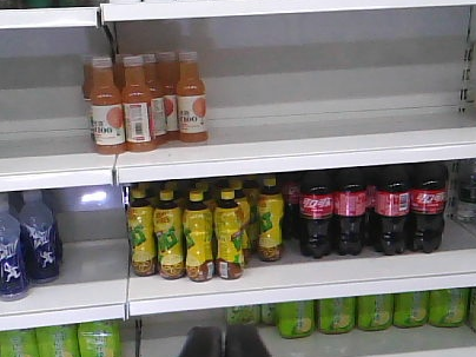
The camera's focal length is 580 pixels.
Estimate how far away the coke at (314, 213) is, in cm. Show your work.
Real size ≈ 7.2 cm
Edge pixels: (300, 213), (331, 214)
Size in the image = √((331 - 300)² + (214 - 213)²) = 31 px
Depth = focal length × real size / size in the image = 580 × 7.2 / 31 = 134.7 cm
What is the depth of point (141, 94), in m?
1.224
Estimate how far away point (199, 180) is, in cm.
129.7
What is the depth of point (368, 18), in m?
1.438
